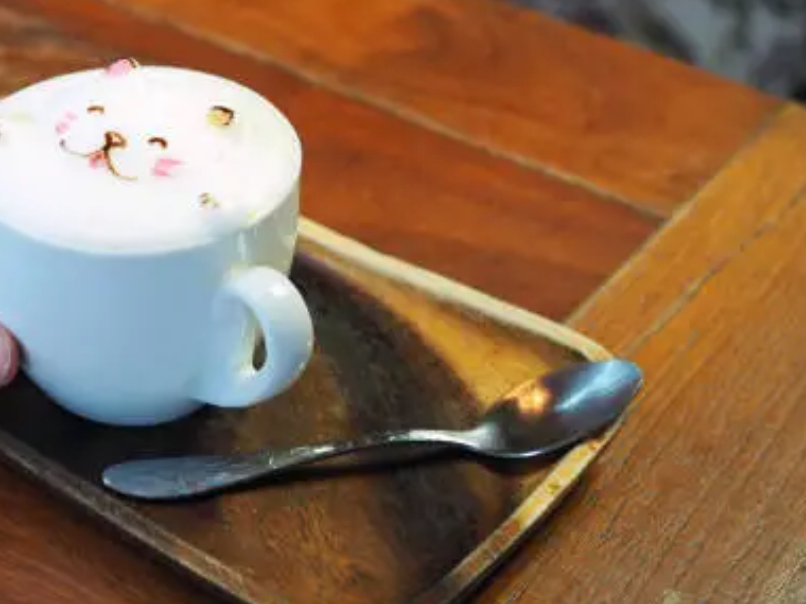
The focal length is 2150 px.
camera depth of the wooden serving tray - 0.570 m.
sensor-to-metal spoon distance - 0.588 m.
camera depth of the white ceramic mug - 0.549 m.
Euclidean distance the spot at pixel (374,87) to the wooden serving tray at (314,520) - 0.251 m.
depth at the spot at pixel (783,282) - 0.666 m.
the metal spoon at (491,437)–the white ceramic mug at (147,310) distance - 0.107 m.
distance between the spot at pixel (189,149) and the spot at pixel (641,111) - 0.256 m.
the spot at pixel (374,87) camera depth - 0.781 m.
